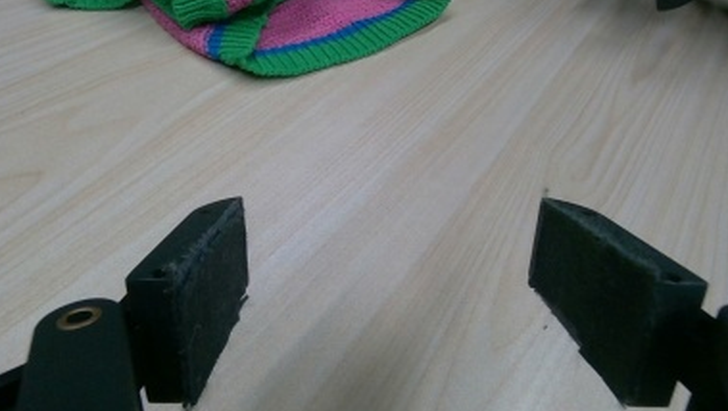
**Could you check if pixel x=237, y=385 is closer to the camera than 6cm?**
No

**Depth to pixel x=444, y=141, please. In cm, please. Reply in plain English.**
The depth is 19.4cm.

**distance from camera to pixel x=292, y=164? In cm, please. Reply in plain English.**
Roughly 17.3cm from the viewpoint.

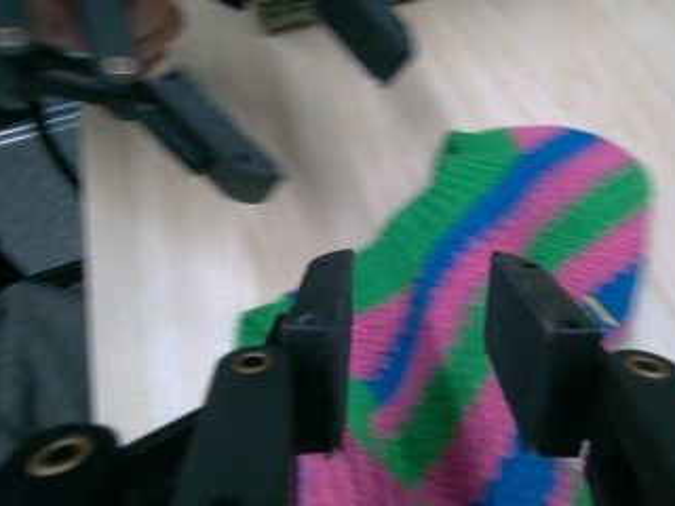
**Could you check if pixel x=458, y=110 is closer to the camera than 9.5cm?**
No

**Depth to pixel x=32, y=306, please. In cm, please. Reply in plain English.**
The depth is 32.0cm.

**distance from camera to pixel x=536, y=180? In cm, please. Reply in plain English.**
Roughly 17.3cm from the viewpoint.

